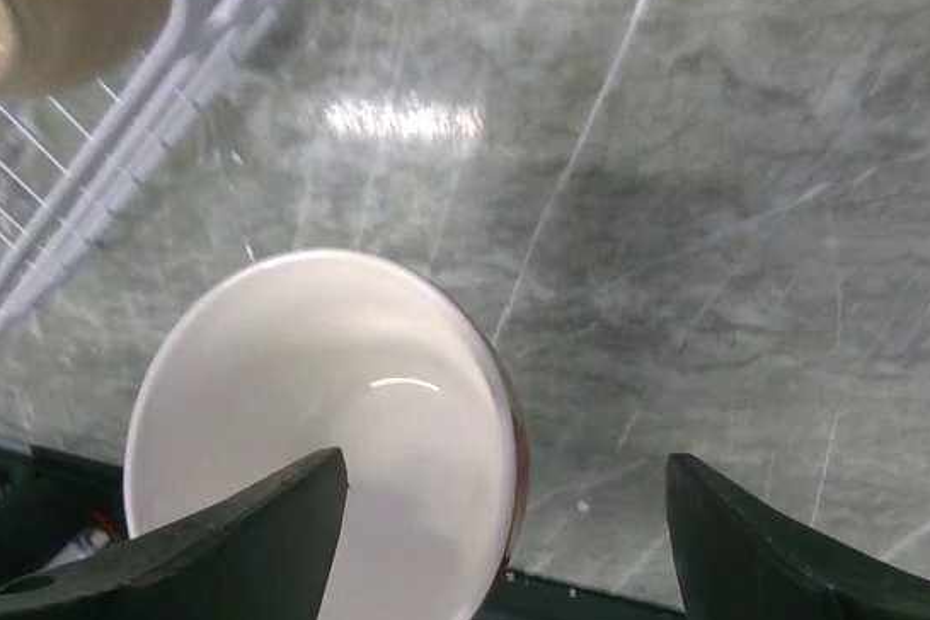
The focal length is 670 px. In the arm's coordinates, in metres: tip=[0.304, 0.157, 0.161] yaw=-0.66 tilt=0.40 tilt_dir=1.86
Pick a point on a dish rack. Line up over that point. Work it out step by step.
Dish rack: pixel (57, 164)
Where the gripper would land: (639, 215)
Error right in the image ≈ -0.297 m
Error up in the image ≈ -0.007 m (as if seen from straight overhead; perspective puts the point's pixel above the landing spot)
Image right, in the arm's axes = (cos(yaw), sin(yaw)) = (cos(-0.66), sin(-0.66)) = (0.790, -0.613)
Image up, in the arm's axes = (-sin(yaw), cos(yaw)) = (0.613, 0.790)
Move = error right × image right + error up × image up = -0.297 × (0.790, -0.613) + (-0.007) × (0.613, 0.790) = (-0.239, 0.177) m
Target = tip + move = (0.304, 0.157) + (-0.239, 0.177) = (0.065, 0.334) m
Distance to move = √((-0.239)² + 0.177²) = 0.297 m
Already lined up (within 0.02 m)? 0.297 ≥ 0.02, so no
